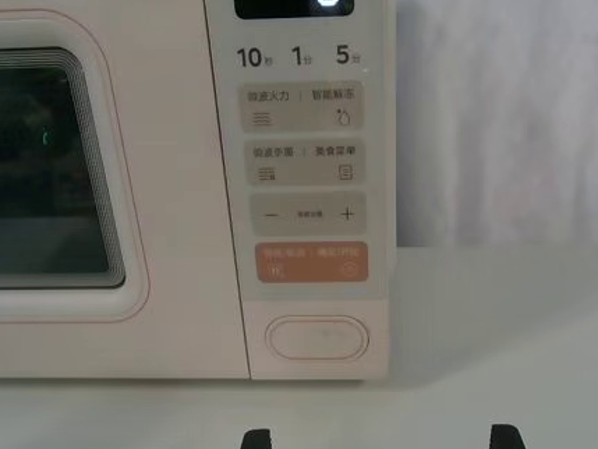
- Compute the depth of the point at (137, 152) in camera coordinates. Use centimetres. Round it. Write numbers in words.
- twenty-eight centimetres
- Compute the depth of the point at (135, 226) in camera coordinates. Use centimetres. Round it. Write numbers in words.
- twenty-nine centimetres
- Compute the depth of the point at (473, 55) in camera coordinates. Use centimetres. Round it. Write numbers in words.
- fifty-four centimetres
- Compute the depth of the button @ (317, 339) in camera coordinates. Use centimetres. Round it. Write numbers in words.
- thirty centimetres
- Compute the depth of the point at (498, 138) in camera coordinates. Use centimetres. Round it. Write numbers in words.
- fifty-seven centimetres
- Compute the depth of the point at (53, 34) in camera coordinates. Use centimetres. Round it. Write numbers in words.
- twenty-seven centimetres
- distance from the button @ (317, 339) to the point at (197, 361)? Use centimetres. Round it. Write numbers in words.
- seven centimetres
